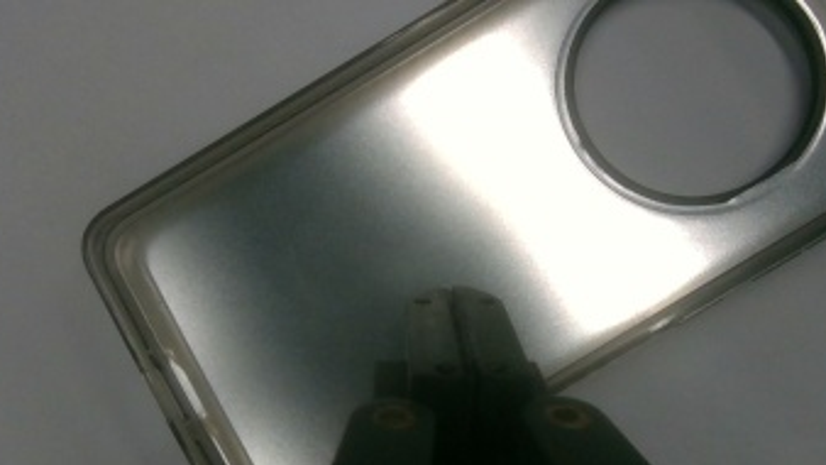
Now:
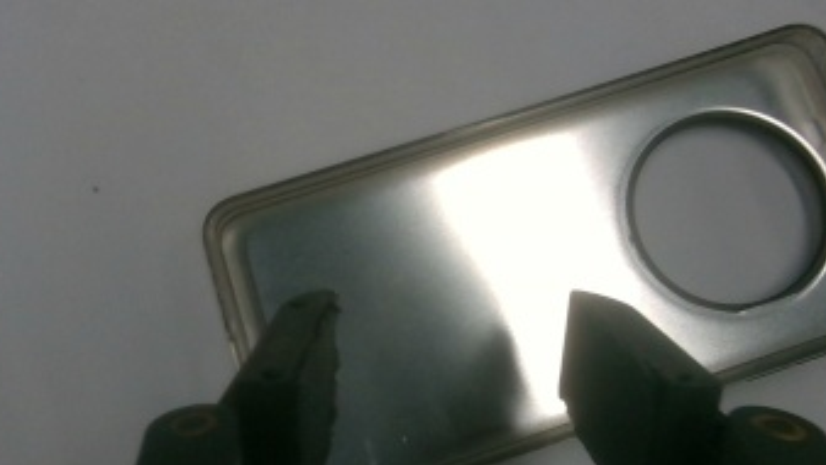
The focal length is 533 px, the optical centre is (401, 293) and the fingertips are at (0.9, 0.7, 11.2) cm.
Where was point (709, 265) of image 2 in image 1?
[685, 154]
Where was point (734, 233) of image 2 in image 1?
[704, 108]
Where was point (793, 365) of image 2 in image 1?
[803, 251]
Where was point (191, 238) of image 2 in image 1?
[79, 273]
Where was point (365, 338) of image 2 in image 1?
[301, 338]
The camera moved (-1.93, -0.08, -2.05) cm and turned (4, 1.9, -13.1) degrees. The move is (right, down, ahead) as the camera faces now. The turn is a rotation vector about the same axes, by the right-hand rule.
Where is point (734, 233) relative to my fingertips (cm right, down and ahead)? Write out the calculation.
Same point in image 1: (704, 108)
Lens distortion: small
With the camera's turn undone = (704, 108) rotated by (-4, -1.9, 13.1) degrees = (705, 220)
Disparity in x = 705 − 734 = -29 px
Pixels from centre = 705 − 401 = 304 px
Depth = (focal length × move right − pixels from centre × move ahead) ÷ disparity = (533 × (-1.93) − 304 × (-2.05)) ÷ (-29) = (-1028.69 − (-623.2)) ÷ (-29) = -405.49 ÷ (-29) = 14.0 cm
Right of the camera = (x − centre x) × depth ÷ focal length = (734 − 401) × 14.0 ÷ 533 = 8.7 cm
Down from the camera = (y − centre y) × depth ÷ focal length = (233 − 293) × 14.0 ÷ 533 = -1.6 cm
From the fingertips = (right, down, depth) − fingertips = (8.7, -1.6, 14.0) − (0.9, 0.7, 11.2) = (7.8, -2.3, 2.8) cm
Between the fingers? no
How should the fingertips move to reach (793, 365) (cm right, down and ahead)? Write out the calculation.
Same point in image 1: (803, 251)
Lens distortion: small
With the camera's turn undone = (803, 251) rotated by (-4, -1.9, 13.1) degrees = (772, 377)
Disparity in x = 772 − 793 = -21 px
Pixels from centre = 772 − 401 = 371 px
Depth = (focal length × move right − pixels from centre × move ahead) ÷ disparity = (533 × (-1.93) − 371 × (-2.05)) ÷ (-21) = (-1028.69 − (-760.55)) ÷ (-21) = -268.14 ÷ (-21) = 12.8 cm
Right of the camera = (x − centre x) × depth ÷ focal length = (793 − 401) × 12.8 ÷ 533 = 9.4 cm
Down from the camera = (y − centre y) × depth ÷ focal length = (365 − 293) × 12.8 ÷ 533 = 1.7 cm
From the fingertips = (right, down, depth) − fingertips = (9.4, 1.7, 12.8) − (0.9, 0.7, 11.2) = (8.5, 1.0, 1.6) cm
Between the fingers? no
